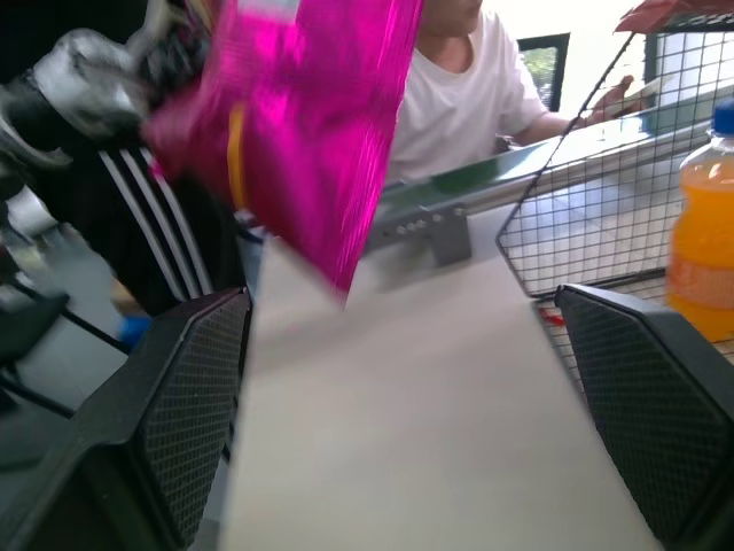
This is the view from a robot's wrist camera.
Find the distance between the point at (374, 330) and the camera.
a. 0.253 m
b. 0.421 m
b
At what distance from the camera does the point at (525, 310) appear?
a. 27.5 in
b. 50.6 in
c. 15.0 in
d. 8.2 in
c
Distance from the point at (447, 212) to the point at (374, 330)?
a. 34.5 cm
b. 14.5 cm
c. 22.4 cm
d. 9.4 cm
b
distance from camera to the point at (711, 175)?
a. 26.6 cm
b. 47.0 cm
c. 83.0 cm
a
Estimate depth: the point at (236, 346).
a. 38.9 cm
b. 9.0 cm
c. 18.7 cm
b
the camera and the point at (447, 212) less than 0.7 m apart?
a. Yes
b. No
a
